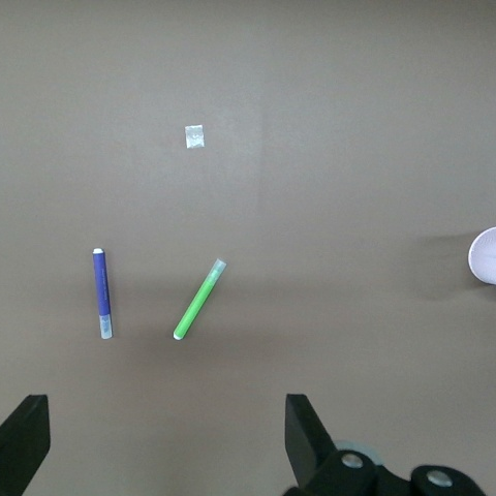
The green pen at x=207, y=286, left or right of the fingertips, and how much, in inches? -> Maybe 1 in to the right.
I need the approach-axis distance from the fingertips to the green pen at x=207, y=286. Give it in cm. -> 41 cm along the approach axis.
